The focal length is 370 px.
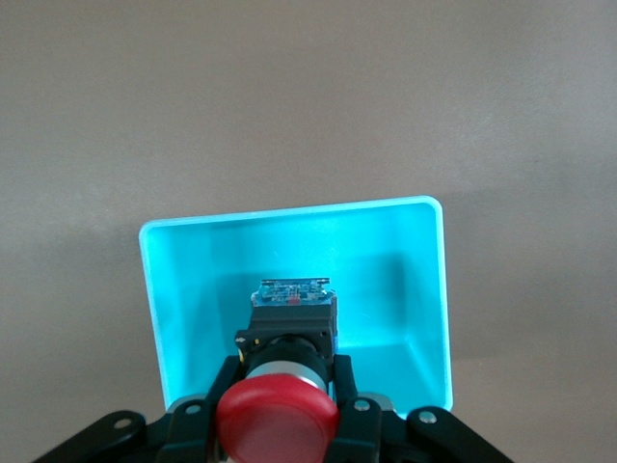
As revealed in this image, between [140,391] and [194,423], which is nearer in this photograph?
[194,423]

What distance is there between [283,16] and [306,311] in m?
0.182

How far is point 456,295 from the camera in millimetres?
242

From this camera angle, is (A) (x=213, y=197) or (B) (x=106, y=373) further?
(B) (x=106, y=373)

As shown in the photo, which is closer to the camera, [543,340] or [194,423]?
[194,423]

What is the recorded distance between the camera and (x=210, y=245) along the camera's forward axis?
24.4 centimetres

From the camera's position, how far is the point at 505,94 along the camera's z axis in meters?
0.225

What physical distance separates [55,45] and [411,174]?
24.3 centimetres

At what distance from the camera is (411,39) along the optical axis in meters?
0.225

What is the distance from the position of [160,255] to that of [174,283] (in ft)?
0.071

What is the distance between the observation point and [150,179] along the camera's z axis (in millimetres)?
246

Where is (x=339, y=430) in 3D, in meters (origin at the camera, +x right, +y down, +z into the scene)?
(0.008, 0.052, 0.099)

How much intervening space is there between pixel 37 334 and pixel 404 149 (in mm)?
285

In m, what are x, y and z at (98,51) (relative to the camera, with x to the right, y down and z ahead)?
(-0.137, -0.118, 0.238)

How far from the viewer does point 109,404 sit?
10.56 inches

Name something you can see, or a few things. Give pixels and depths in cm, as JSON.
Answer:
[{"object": "red button", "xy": [278, 420], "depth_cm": 11.0}]

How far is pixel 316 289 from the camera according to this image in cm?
16.9

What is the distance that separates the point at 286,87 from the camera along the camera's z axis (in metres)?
0.233
